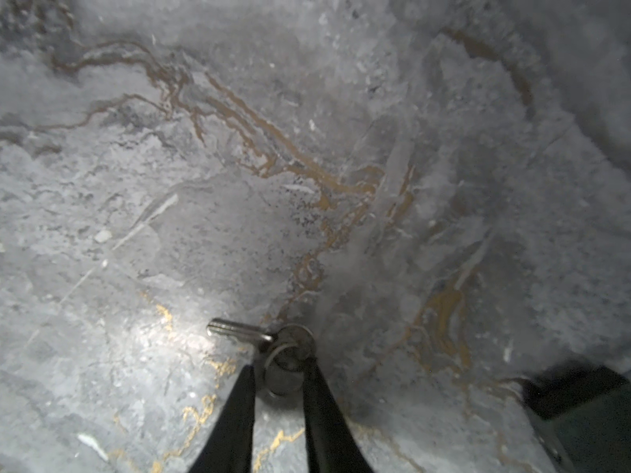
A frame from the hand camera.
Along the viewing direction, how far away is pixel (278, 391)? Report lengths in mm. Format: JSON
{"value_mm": 99}

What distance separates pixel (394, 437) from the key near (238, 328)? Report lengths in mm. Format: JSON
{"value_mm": 70}

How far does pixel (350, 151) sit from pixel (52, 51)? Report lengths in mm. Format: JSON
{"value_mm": 105}

